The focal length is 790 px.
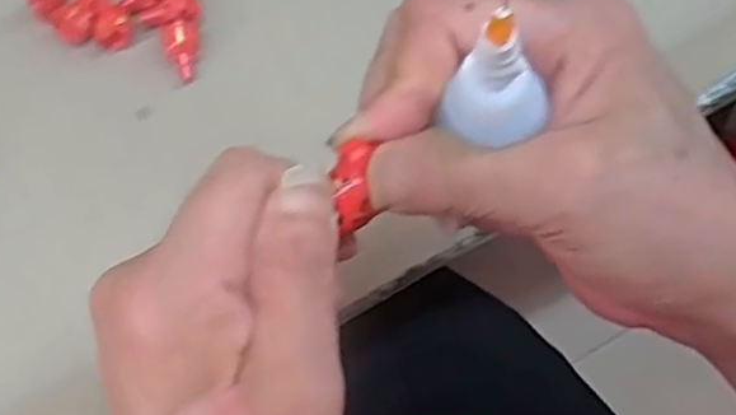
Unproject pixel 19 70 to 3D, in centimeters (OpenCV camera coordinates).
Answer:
(-15.7, -6.1, 33.2)

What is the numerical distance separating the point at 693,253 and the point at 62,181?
24.3 cm

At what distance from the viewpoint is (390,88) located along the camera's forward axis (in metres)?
0.207

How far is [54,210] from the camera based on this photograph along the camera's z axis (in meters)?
0.320

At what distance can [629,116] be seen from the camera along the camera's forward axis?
0.195 m

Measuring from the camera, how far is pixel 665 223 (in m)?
0.198

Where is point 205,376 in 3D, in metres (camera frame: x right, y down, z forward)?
(-0.038, 0.038, 0.177)

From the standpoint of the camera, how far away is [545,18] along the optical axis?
0.198 metres

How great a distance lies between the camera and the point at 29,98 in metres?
0.330

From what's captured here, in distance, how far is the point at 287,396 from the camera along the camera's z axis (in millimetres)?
176

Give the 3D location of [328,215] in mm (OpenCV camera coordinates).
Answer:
(-11, 2, 198)

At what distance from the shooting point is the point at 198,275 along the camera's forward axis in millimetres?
184

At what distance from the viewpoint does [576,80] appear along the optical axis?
0.198 m
